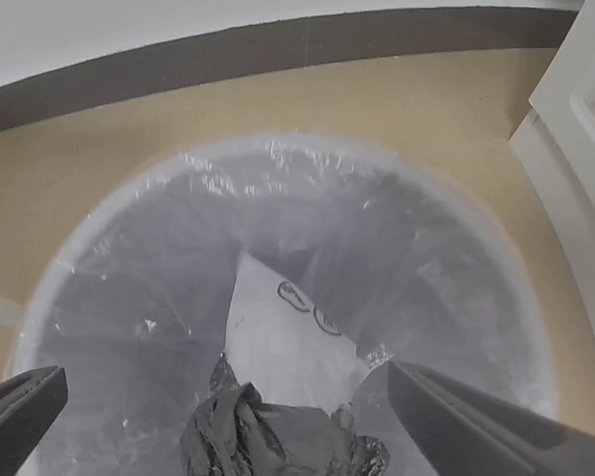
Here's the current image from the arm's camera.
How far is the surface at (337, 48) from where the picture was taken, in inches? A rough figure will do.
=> Roughly 20 in.
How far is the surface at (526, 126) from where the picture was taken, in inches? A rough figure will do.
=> Roughly 17 in.
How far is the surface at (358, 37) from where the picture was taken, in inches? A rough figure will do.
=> Roughly 20 in.
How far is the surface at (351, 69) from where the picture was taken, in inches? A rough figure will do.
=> Roughly 21 in.
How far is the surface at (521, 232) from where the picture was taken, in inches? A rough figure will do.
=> Roughly 17 in.
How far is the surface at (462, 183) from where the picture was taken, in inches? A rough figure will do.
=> Roughly 18 in.
